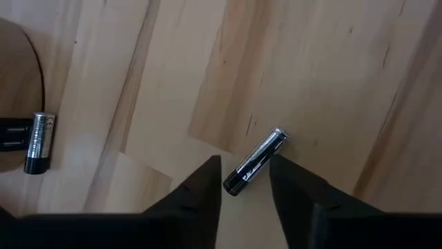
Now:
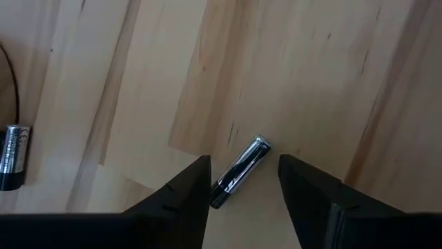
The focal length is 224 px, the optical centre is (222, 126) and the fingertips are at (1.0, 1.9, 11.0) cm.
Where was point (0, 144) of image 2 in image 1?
[29, 130]
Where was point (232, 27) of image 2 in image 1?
[253, 22]
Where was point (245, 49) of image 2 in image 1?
[265, 44]
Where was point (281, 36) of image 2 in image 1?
[302, 31]
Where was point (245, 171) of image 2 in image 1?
[263, 160]
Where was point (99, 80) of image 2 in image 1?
[120, 73]
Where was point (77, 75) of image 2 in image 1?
[100, 66]
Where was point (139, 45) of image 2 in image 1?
[160, 41]
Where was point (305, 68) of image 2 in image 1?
[325, 62]
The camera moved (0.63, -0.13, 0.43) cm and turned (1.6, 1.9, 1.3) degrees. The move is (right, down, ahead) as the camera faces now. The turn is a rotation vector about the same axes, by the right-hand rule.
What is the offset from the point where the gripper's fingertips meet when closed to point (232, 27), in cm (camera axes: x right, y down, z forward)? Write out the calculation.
Match in image 1: (253, 22)
Lens distortion: small
Without the rotation = (253, 22) rotated by (-1.6, -1.9, -1.3) degrees = (243, 29)
Shift in x = 243 - 232 = 11 px
Pixels from centre = 243 - 222 = 21 px
Depth = (focal length · move right - pixels from centre · move ahead) / shift = (224 · 0.63 - 21 · 0.43) / 11 = (141.12 - 9.03) / 11 = 132.09 / 11 = 12.0 cm
Right of the camera = (x - centre x) · depth / focal length = (232 - 222) · 12.0 / 224 = 0.5 cm
Down from the camera = (y - centre y) · depth / focal length = (27 - 126) · 12.0 / 224 = -5.3 cm
From the fingertips = (right, down, depth) - fingertips = (0.5, -5.3, 12.0) - (1.0, 1.9, 11.0) = (-0.5, -7.2, 1.0) cm
Between the fingers? no
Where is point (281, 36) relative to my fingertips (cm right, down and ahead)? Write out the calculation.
Match in image 1: (302, 31)
Lens distortion: small
Without the rotation = (302, 31) rotated by (-1.6, -1.9, -1.3) degrees = (291, 38)
Shift in x = 291 - 281 = 10 px
Pixels from centre = 291 - 222 = 69 px
Depth = (focal length · move right - pixels from centre · move ahead) / shift = (224 · 0.63 - 69 · 0.43) / 10 = (141.12 - 29.67) / 10 = 111.45 / 10 = 11.1 cm
Right of the camera = (x - centre x) · depth / focal length = (281 - 222) · 11.1 / 224 = 2.9 cm
Down from the camera = (y - centre y) · depth / focal length = (36 - 126) · 11.1 / 224 = -4.5 cm
From the fingertips = (right, down, depth) - fingertips = (2.9, -4.5, 11.1) - (1.0, 1.9, 11.0) = (1.9, -6.4, 0.1) cm
Between the fingers? no
